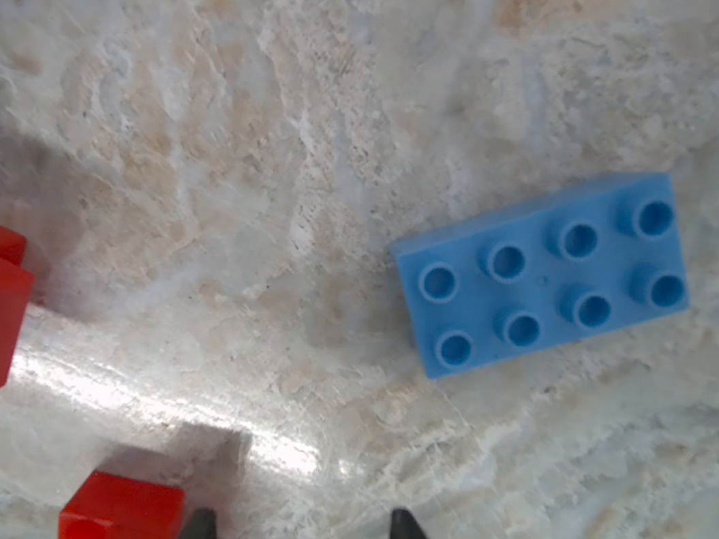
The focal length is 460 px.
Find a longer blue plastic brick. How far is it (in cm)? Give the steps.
Pixel: (558, 270)
Opposite edges: (409, 308), (678, 234)
Apparent size = sqrt((678 - 409)**2 + (308 - 234)**2) = 279 px
True size ~ 6.4 cm
Distance from the camera = focal length * true size / apparent size = 460 * 6.4 / 279 = 10.6 cm
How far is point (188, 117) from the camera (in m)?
0.13
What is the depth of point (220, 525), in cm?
15.2
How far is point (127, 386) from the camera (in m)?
0.14
